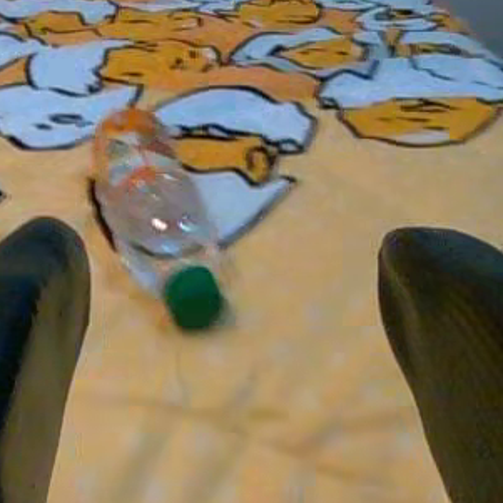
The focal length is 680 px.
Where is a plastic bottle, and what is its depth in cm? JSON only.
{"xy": [154, 213], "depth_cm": 40.1}
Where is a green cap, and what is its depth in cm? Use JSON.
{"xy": [191, 291], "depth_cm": 33.9}
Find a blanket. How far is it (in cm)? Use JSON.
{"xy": [246, 455], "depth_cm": 28.8}
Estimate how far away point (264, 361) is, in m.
0.33
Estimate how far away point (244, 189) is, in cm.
45.6
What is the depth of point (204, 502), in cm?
27.5
